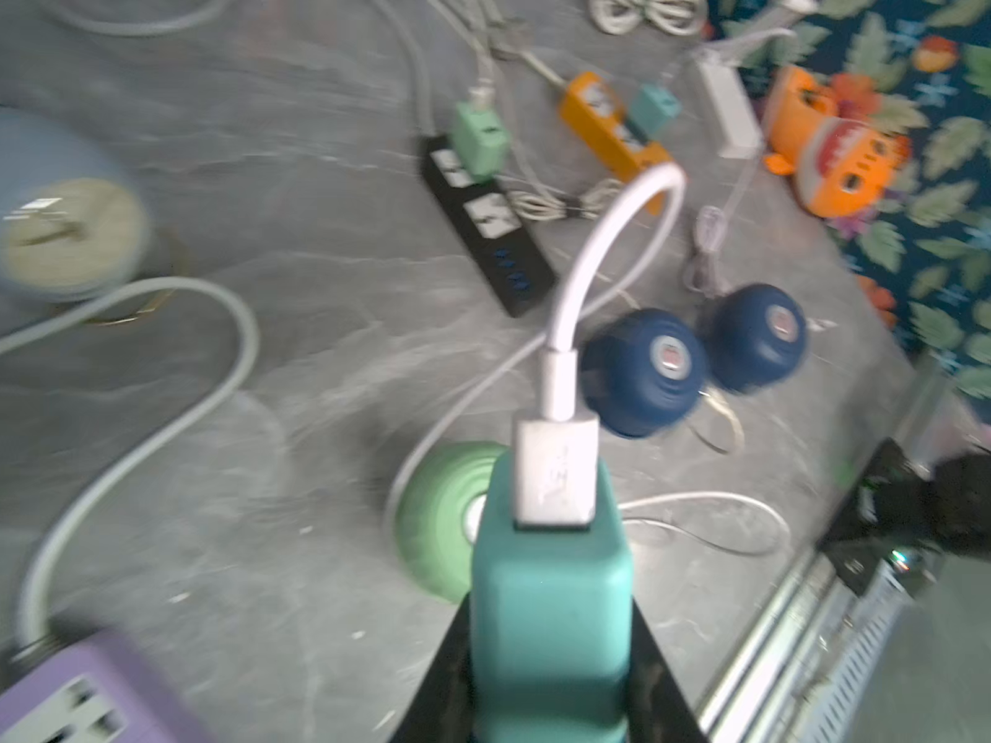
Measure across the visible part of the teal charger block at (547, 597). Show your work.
Physical size ≈ 2.5 cm
Edges: (470, 596), (631, 599)
Size in pixels = sqrt((631 - 470)^2 + (599 - 596)^2) = 161 px
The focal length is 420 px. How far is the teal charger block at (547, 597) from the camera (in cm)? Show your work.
Distance from the camera = focal length * physical size / size in pixels = 420 * 2.5 / 161 = 6.5 cm
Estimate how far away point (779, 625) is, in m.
0.400
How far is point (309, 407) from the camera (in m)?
0.297
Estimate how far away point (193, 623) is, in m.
0.245
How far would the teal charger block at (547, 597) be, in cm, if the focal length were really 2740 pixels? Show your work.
Distance from the camera = focal length * physical size / size in pixels = 2740 * 2.5 / 161 = 42.5 cm
